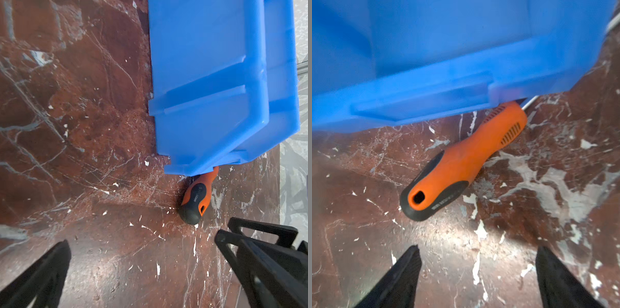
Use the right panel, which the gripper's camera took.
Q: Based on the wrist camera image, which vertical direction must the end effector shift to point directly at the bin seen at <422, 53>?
To line up on the bin seen at <422, 53>, the camera view shows the gripper should go up.
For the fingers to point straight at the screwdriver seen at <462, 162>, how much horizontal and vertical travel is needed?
The lateral and vertical move bringing the gripper in line with the screwdriver seen at <462, 162> is 0.8 centimetres left and 3.4 centimetres up.
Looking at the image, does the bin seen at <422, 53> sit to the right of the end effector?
No
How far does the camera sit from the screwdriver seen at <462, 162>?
Along the camera's viewing axis, the screwdriver seen at <462, 162> is 10.8 centimetres out.
